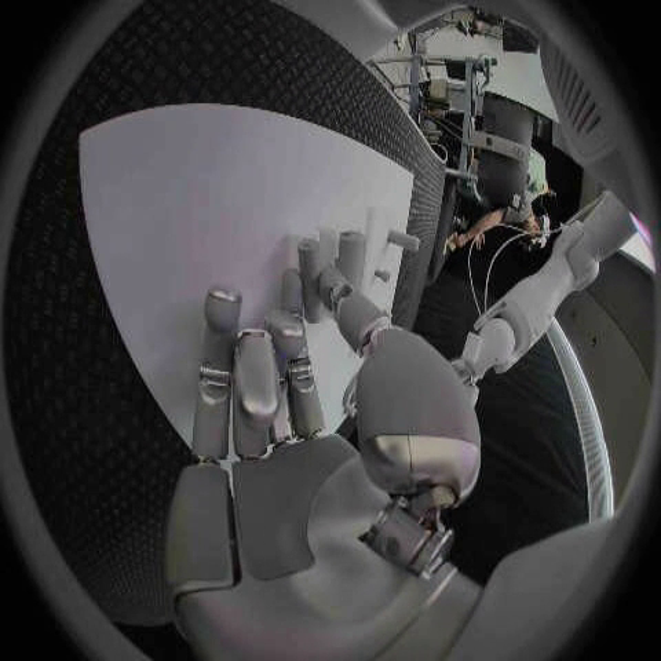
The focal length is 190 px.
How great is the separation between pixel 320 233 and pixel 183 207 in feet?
0.349

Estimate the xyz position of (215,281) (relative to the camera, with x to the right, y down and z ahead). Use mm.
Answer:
(-67, -23, 99)

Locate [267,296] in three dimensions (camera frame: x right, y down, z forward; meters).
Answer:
(-0.043, -0.019, 0.133)

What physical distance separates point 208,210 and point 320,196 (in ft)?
0.287

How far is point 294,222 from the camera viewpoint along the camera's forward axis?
127 mm

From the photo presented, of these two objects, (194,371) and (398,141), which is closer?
(194,371)

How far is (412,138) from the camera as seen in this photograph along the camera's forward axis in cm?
22.9

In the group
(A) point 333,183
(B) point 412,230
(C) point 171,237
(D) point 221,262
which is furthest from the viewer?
(B) point 412,230

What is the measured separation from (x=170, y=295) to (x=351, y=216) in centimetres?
16.5

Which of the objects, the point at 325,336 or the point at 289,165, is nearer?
the point at 289,165

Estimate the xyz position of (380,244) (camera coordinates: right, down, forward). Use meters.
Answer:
(0.075, -0.092, 0.235)

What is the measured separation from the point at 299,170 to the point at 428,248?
0.585 meters

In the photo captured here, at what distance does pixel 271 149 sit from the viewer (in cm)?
9.2

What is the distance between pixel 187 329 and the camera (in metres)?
0.093

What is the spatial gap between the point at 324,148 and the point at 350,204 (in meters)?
0.055

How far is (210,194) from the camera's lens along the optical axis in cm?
7.8

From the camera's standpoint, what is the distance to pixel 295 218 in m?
0.126

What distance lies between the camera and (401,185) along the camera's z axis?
0.780 ft

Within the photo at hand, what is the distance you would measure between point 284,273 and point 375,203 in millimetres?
139

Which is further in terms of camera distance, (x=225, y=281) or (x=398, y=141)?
(x=398, y=141)

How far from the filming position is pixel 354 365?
31.2 cm

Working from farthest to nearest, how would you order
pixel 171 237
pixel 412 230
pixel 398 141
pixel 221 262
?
1. pixel 412 230
2. pixel 398 141
3. pixel 221 262
4. pixel 171 237

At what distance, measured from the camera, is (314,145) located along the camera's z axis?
113 mm
